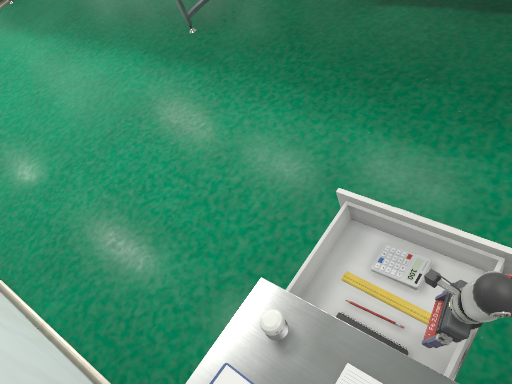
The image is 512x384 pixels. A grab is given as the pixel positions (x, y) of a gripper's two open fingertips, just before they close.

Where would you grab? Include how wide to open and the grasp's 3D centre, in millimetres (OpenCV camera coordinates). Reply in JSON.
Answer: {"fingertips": [[261, 335], [287, 315]], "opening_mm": 82, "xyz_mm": [46, 334, 1152]}

